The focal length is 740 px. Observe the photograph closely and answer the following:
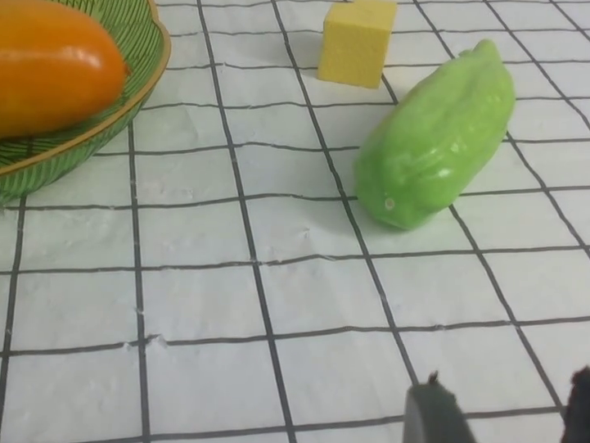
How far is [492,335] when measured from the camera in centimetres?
29.0

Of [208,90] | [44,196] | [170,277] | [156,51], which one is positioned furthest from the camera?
[208,90]

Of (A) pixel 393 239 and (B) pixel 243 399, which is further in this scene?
(A) pixel 393 239

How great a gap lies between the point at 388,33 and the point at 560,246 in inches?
5.49

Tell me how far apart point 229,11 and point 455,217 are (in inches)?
8.40

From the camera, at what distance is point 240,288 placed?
11.47 inches

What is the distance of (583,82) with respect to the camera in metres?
0.445

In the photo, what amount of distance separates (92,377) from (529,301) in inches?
6.81

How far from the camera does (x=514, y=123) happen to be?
405mm

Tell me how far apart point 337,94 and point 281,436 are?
217 mm

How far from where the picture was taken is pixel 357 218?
1.091ft

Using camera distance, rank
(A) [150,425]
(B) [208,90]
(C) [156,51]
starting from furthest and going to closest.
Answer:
(B) [208,90]
(C) [156,51]
(A) [150,425]

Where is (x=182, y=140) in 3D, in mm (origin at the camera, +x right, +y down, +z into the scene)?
(-55, -40, 361)

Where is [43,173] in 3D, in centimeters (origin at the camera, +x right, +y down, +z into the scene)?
(-10.5, -2.0, 30.3)

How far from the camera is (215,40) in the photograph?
17.28 inches

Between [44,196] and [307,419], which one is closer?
[307,419]

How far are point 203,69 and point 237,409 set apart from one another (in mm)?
223

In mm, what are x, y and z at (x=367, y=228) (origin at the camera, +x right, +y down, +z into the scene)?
(32, 3, 328)

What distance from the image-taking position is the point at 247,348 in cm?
26.9

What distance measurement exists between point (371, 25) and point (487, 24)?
12.6 centimetres

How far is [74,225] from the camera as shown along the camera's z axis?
30.7cm

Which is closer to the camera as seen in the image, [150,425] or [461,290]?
[150,425]

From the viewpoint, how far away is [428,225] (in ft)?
1.096
